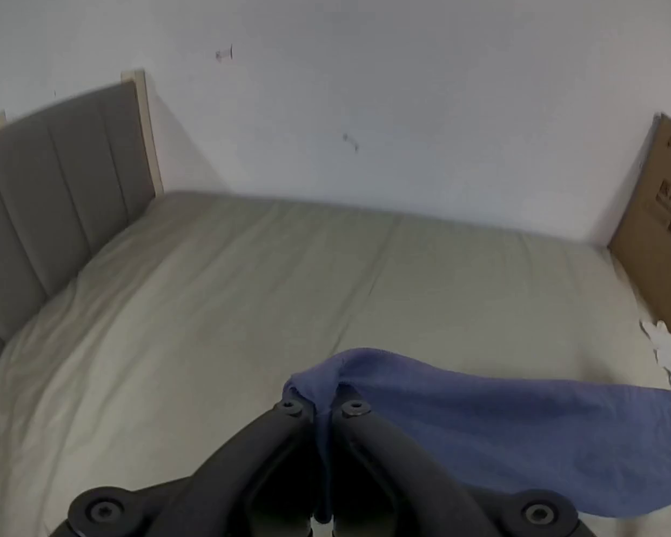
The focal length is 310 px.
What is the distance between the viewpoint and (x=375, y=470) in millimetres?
65

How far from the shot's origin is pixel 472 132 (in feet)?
2.204

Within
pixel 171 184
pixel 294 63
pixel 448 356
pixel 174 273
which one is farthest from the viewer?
pixel 171 184

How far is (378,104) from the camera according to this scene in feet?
2.186

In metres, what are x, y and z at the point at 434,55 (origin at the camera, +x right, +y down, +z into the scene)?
(0.233, -0.488, 0.572)

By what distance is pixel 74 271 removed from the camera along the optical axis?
0.528 m

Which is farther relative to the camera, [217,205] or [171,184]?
[171,184]

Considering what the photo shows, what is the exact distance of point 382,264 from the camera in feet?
2.042

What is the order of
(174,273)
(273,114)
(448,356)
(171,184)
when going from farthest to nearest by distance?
(171,184) → (273,114) → (174,273) → (448,356)

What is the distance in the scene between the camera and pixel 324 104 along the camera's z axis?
0.683m

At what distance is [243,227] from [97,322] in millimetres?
389

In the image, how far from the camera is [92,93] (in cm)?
48.9

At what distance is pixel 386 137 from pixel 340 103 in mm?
143

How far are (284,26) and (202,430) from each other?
0.814 metres

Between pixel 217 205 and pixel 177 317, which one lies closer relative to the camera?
pixel 177 317

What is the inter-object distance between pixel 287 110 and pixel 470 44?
1.581 feet

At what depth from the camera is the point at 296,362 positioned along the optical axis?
424 millimetres

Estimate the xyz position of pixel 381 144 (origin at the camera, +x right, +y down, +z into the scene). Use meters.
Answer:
(0.118, -0.313, 0.730)

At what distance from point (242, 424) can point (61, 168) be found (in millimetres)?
625

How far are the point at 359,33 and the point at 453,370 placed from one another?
714 mm

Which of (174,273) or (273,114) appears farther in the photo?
(273,114)

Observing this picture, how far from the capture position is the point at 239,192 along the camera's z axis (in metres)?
0.861

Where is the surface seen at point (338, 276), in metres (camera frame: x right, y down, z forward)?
(0.006, 0.015, 0.583)
